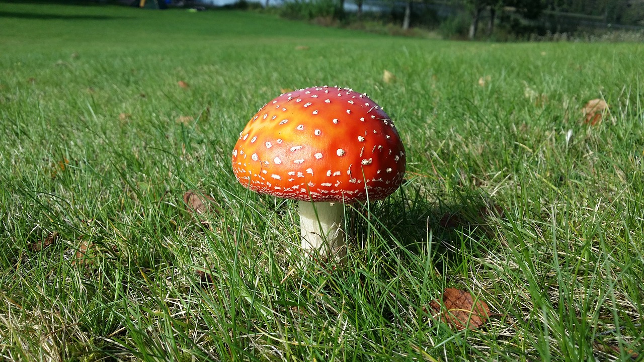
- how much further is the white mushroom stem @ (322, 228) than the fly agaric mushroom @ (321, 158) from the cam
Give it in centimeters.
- 7.6cm
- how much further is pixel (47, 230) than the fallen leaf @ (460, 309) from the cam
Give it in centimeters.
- 10.0cm
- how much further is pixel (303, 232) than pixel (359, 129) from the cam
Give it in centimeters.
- 6.5cm
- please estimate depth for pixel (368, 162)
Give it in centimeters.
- 31.8cm
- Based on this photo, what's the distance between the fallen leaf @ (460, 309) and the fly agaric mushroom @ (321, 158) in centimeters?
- 12.5cm
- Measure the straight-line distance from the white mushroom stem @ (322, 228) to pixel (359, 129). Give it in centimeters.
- 9.9cm
